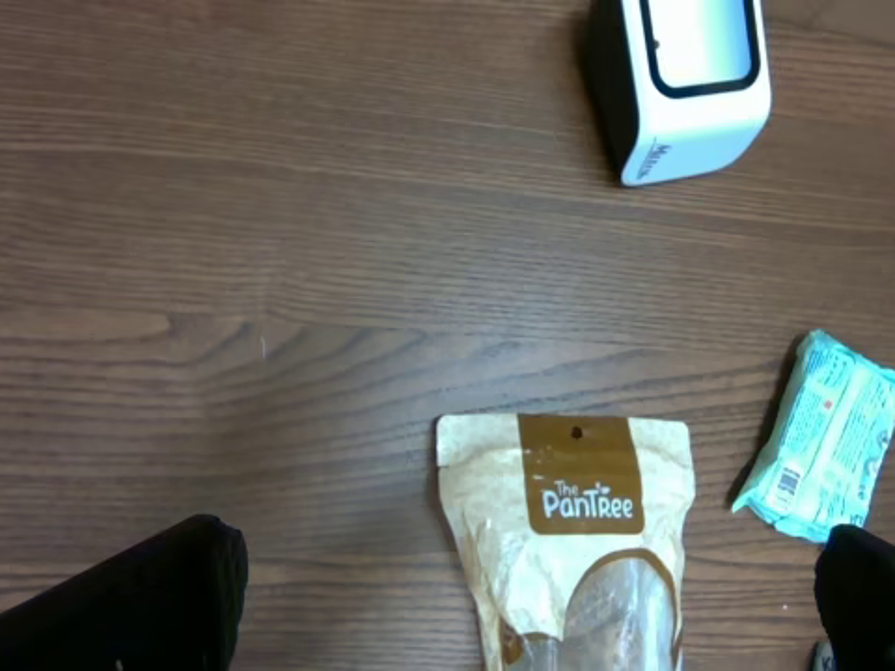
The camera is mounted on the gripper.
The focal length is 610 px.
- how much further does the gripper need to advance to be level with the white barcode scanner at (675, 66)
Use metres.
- 0.294 metres.
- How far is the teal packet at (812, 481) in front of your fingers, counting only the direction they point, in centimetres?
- 21.4 centimetres.
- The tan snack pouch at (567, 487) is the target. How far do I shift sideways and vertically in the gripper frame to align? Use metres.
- Right 0.022 metres and down 0.137 metres.
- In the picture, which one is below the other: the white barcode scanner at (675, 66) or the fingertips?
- The fingertips.
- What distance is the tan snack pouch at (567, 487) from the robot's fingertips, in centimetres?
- 22.6 centimetres.
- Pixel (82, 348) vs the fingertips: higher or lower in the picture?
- Higher.
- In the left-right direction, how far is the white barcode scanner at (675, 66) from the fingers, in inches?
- Right 3.2 inches.
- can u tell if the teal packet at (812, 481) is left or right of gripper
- Right.
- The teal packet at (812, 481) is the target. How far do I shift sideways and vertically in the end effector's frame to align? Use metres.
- Right 0.171 metres and down 0.163 metres.
